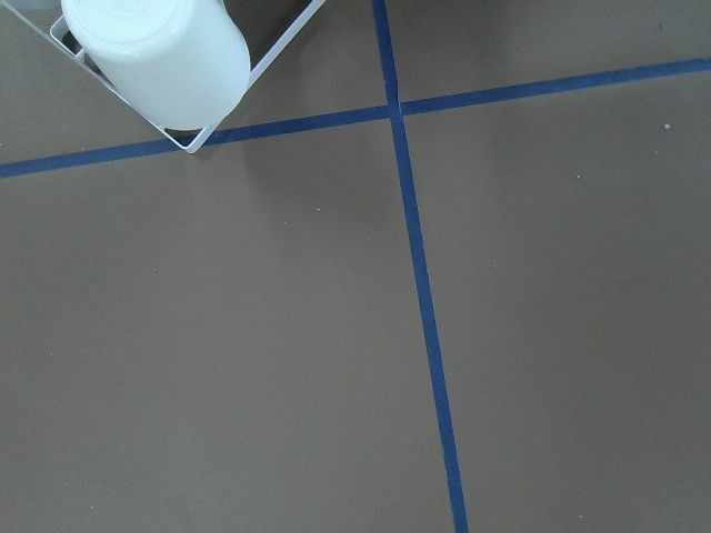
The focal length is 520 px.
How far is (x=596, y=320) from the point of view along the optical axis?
0.383 meters

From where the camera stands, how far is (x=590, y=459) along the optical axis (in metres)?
0.383

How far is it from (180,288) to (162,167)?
90mm

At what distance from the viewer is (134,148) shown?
0.381 metres

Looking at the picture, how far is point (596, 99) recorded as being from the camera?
384 millimetres

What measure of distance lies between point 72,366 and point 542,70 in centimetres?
41.1

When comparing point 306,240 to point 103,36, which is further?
point 306,240

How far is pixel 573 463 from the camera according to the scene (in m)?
0.382

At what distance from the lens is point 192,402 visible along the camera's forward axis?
380 millimetres

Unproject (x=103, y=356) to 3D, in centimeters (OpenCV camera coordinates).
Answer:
(-18.5, 6.4, 38.0)

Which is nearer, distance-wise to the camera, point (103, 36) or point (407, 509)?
point (103, 36)

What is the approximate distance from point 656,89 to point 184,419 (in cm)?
42.7

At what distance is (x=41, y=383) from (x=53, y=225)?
11.7cm

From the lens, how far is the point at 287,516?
380mm

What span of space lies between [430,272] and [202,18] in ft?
0.742

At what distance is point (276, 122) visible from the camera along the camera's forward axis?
38.2cm

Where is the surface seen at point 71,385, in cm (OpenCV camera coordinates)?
(-20.9, 8.6, 38.0)

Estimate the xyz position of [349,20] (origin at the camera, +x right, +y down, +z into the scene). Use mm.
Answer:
(-5, -185, 383)

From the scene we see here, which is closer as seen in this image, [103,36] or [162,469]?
[103,36]

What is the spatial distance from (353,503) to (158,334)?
190mm

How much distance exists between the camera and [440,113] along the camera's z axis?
15.08 inches
